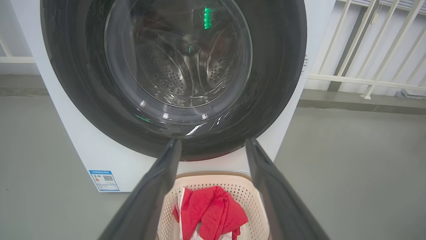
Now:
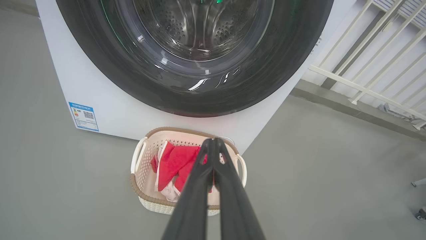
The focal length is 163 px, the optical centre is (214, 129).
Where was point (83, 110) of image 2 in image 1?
[102, 174]
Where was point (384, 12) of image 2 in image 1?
[367, 7]
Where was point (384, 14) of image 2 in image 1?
[367, 9]
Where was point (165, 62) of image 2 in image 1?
[166, 116]
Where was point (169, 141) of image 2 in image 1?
[186, 187]
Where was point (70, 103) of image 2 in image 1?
[90, 171]
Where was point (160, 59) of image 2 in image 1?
[162, 115]
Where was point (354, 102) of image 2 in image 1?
[368, 97]
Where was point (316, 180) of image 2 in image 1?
[353, 193]
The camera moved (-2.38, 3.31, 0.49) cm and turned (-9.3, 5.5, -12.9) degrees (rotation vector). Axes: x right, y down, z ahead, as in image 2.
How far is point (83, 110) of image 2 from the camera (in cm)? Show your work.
Match in image 1: (102, 174)
Lens distortion: too large to triangulate
Depth by eye ≈ 49.2 cm
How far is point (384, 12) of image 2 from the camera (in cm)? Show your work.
Match in image 1: (367, 7)
Lens distortion: too large to triangulate
Depth by eye ≈ 114.0 cm
